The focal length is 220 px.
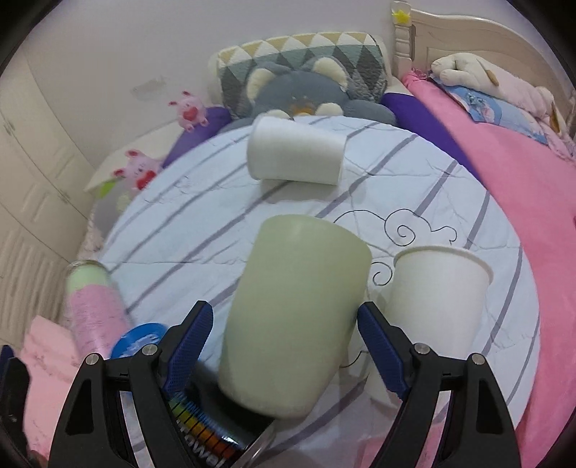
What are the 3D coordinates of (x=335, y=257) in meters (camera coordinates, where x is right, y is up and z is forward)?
(0.025, -0.005, 0.106)

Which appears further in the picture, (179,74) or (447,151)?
(179,74)

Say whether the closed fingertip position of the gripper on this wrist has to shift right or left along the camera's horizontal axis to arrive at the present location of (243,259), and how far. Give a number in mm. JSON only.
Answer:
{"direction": "left", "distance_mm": 37}

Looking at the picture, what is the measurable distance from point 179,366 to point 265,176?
185mm

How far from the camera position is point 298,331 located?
0.317 ft

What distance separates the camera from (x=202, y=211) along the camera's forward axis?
9.23 inches

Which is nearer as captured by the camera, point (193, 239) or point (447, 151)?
point (193, 239)

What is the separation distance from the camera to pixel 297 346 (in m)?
0.10

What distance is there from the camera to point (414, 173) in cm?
20.6

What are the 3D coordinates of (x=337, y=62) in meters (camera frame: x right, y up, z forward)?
(0.186, 0.648, 0.567)

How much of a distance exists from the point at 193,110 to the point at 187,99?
0.05 meters

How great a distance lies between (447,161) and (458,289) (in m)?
0.21

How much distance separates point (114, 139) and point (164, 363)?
1.73 meters

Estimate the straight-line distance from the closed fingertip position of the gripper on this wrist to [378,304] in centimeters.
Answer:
7.3

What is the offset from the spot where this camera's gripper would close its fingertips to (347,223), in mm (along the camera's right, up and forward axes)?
(55, 56, 62)

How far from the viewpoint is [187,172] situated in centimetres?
28.1

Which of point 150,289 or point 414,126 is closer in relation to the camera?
point 150,289

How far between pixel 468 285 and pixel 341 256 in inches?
2.84

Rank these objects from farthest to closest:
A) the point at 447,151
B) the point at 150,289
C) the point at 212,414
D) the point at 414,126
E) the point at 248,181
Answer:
the point at 414,126
the point at 447,151
the point at 248,181
the point at 150,289
the point at 212,414

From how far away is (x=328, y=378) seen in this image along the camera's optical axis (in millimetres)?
101

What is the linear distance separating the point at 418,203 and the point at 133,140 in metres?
1.62

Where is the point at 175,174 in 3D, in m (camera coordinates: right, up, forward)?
(-0.161, 0.106, 0.288)

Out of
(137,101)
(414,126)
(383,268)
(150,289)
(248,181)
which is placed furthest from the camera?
(137,101)

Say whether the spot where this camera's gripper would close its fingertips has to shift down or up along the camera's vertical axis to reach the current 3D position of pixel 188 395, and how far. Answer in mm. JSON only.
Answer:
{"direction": "down", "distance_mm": 46}

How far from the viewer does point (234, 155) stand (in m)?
0.28

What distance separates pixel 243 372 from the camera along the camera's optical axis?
9.5cm

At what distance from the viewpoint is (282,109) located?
2.110 feet
